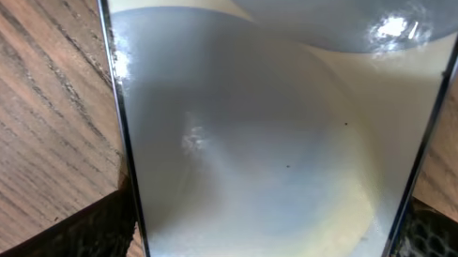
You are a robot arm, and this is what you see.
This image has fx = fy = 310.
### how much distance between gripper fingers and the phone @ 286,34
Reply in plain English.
The Euclidean distance from the gripper fingertips to the phone @ 286,34 is 56 mm.

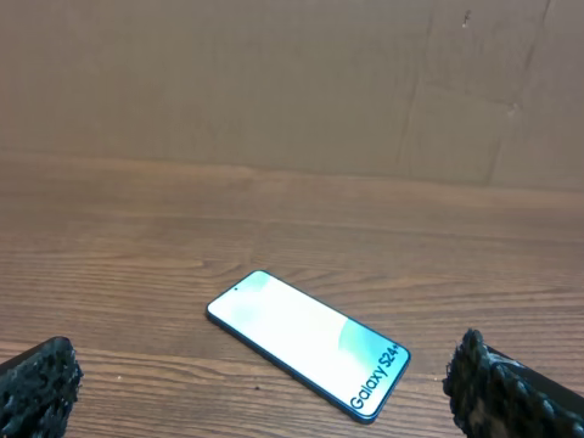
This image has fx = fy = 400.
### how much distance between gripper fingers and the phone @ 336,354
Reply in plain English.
The Euclidean distance from the gripper fingertips to the phone @ 336,354 is 215 mm.

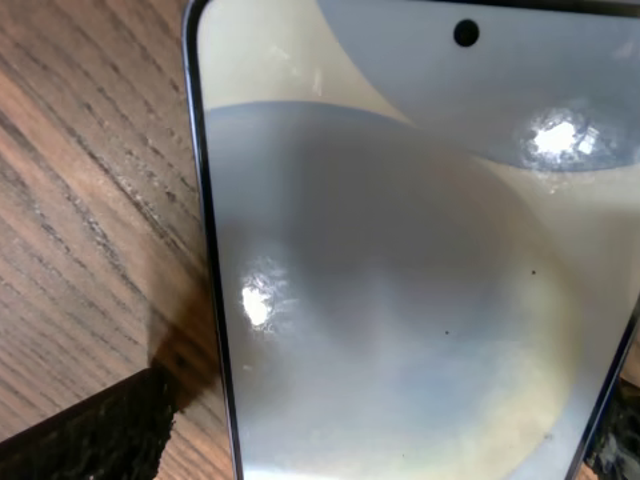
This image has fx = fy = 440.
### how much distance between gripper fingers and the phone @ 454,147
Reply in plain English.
The Euclidean distance from the gripper fingertips to the phone @ 454,147 is 56 mm.

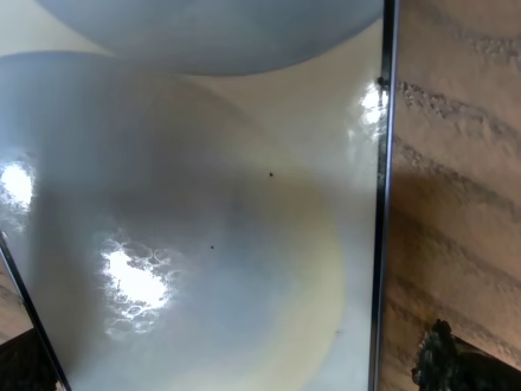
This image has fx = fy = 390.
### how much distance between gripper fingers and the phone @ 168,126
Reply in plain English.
The Euclidean distance from the gripper fingertips to the phone @ 168,126 is 57 mm.

